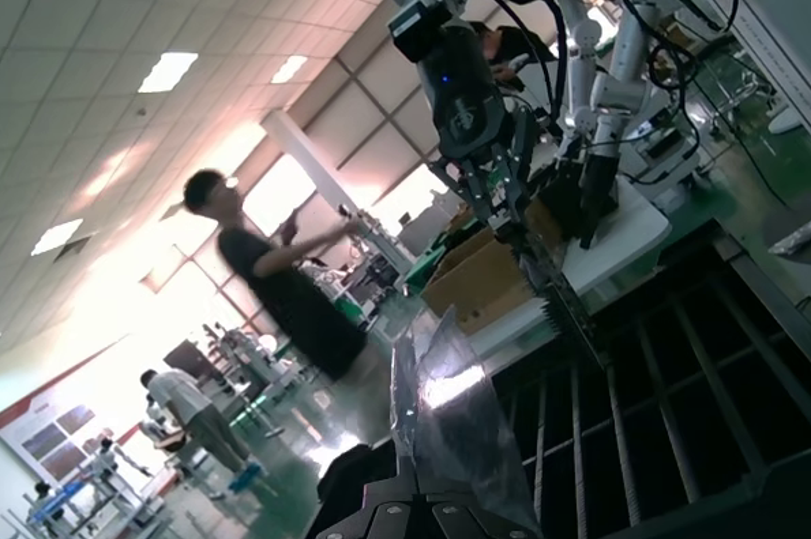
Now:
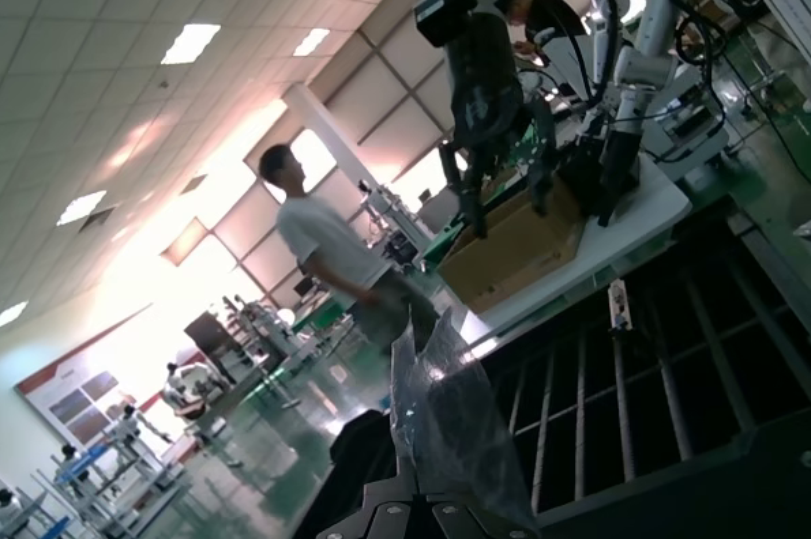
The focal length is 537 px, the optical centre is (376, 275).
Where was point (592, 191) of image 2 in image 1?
[573, 215]
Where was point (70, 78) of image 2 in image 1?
[45, 107]
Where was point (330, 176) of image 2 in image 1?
[310, 201]
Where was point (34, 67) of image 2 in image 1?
[8, 96]
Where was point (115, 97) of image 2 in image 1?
[91, 125]
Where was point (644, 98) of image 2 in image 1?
[620, 122]
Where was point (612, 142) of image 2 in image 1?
[591, 165]
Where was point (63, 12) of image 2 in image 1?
[38, 42]
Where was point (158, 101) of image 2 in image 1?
[136, 129]
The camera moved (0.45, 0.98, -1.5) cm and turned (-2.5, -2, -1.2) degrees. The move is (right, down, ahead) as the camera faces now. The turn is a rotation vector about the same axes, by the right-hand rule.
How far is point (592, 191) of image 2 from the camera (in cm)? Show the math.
Same point in image 1: (573, 215)
Lens distortion: small
Without the rotation = (573, 215) rotated by (2.5, 2, 1.2) degrees = (597, 195)
Disparity in x = 597 - 592 = 5 px, too small to triangulate
Depth by eye ≈ 133.7 cm
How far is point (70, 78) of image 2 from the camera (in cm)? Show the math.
Same point in image 1: (45, 107)
Lens distortion: small
Without the rotation = (45, 107) rotated by (2.5, 2, 1.2) degrees = (69, 78)
Disparity in x = 69 - 70 = -1 px, too small to triangulate
Depth by eye ≈ 441.4 cm
